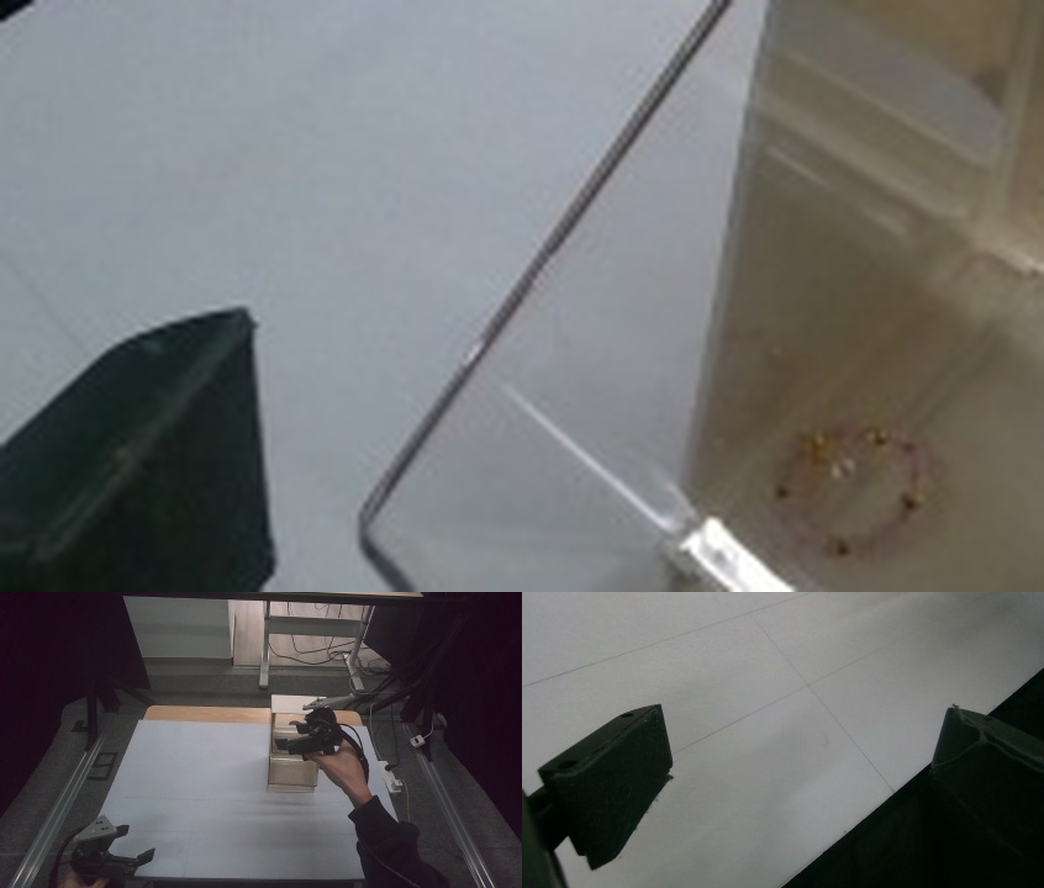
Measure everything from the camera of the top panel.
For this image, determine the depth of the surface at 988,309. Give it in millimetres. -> 213mm.
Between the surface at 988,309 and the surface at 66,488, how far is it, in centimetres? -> 18.5cm.
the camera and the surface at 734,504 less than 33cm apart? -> Yes.
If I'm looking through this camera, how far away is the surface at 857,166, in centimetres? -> 16.8cm.
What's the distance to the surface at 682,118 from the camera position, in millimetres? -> 132mm.
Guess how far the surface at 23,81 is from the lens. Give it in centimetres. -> 50.9cm.
